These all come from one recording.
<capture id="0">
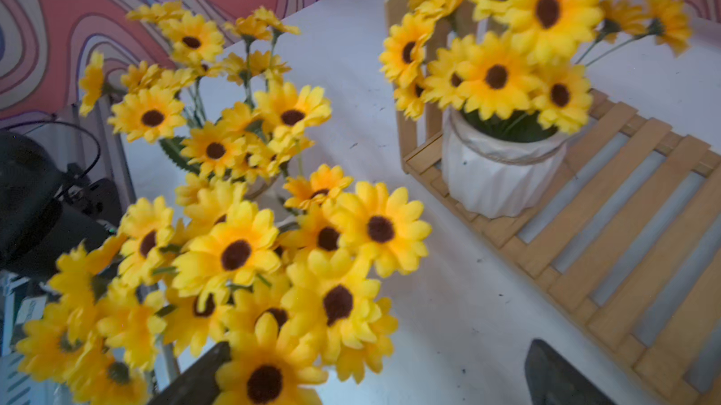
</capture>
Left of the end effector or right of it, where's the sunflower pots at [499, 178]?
right
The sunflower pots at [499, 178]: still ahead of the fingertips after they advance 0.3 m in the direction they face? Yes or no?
no
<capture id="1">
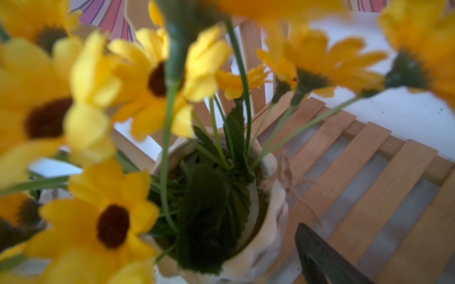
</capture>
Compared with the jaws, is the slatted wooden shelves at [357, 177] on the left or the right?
right
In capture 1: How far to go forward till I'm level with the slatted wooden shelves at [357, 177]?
~0.06 m
